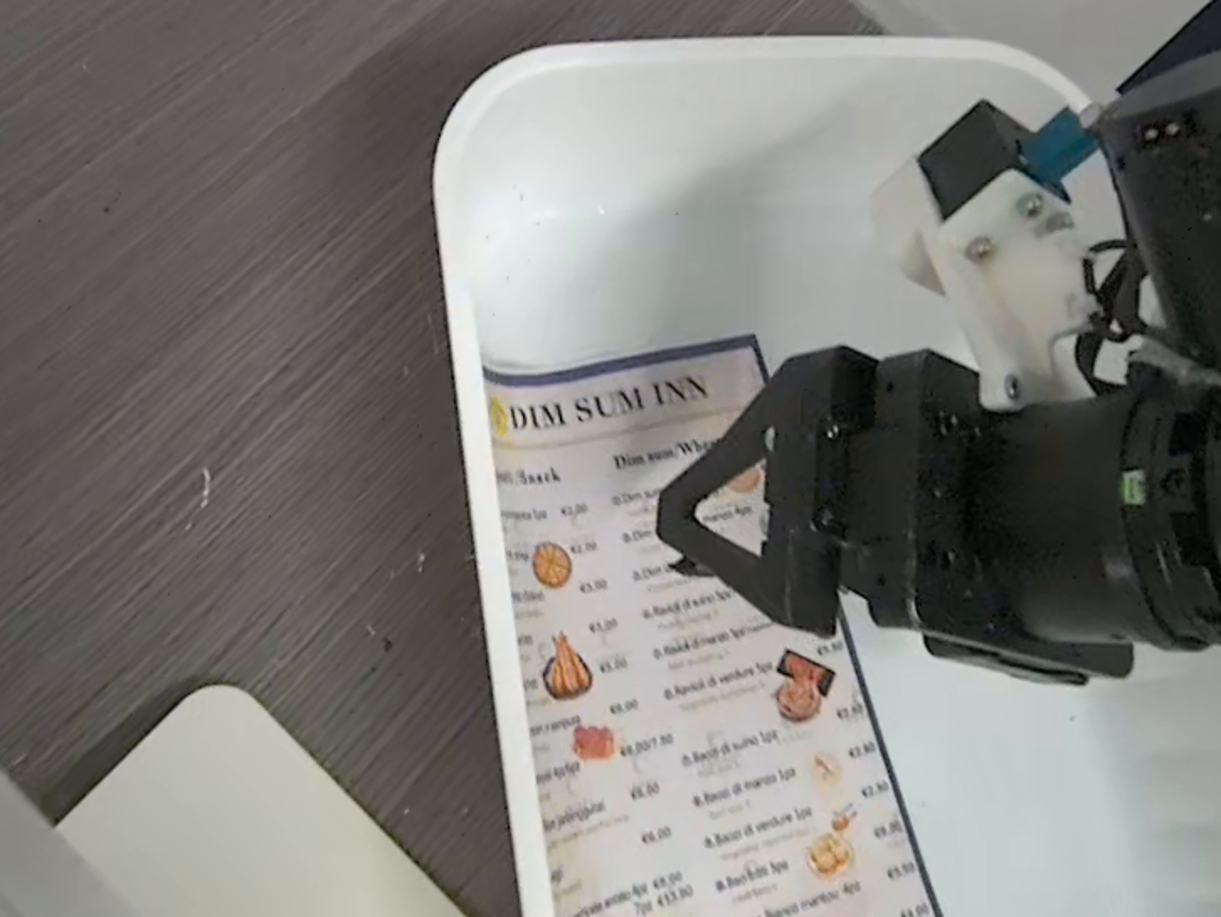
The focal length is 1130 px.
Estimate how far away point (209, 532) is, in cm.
35.8
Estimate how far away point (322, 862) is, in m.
0.329
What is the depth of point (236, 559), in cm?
35.7
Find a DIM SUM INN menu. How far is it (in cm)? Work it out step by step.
Position in the image: (732, 855)
Opposite edges: (530, 738), (861, 682)
Apparent span = sqrt((861 - 530)^2 + (738 - 682)^2) = 336 px
Physical span: about 11.4 cm
Distance from the camera = focal length * physical span / apparent span = 1130 * 11.4 / 336 = 38.3 cm
